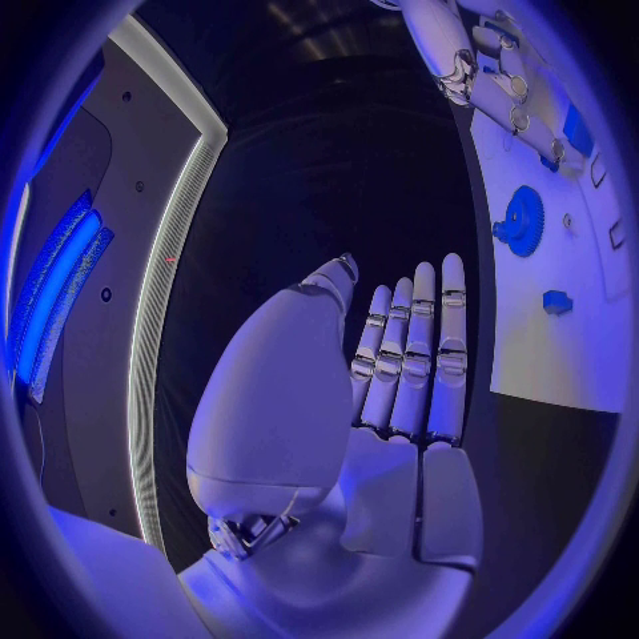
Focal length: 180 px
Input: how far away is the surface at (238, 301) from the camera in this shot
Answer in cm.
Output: 73.4
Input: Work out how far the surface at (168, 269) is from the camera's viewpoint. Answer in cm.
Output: 102.0
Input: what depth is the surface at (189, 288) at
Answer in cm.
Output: 91.7
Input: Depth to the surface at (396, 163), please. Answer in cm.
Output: 58.5
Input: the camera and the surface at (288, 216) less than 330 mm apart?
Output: no
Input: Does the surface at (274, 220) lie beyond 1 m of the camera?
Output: no
